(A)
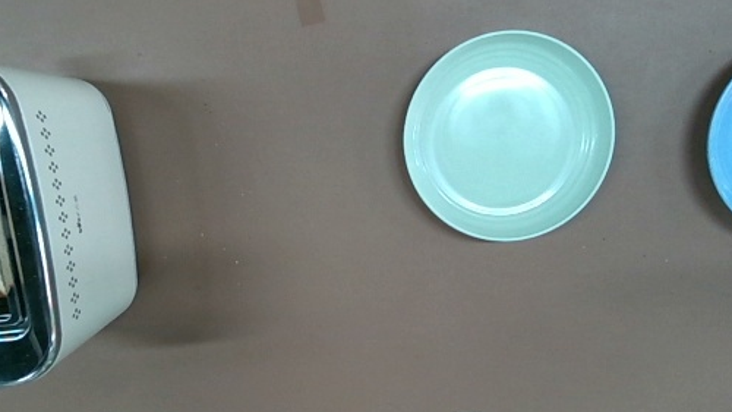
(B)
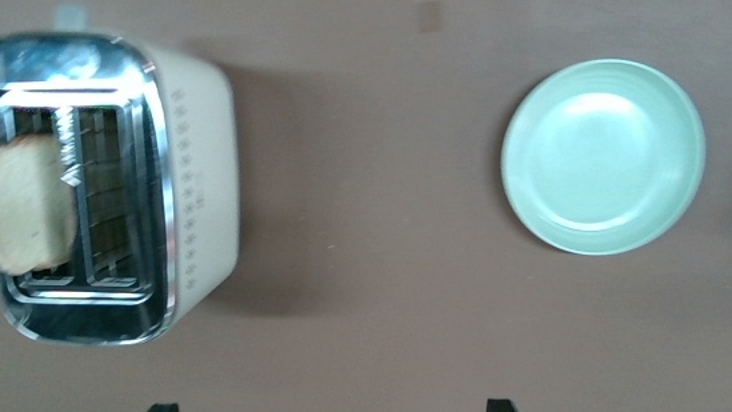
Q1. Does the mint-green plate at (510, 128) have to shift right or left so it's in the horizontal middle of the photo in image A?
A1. left

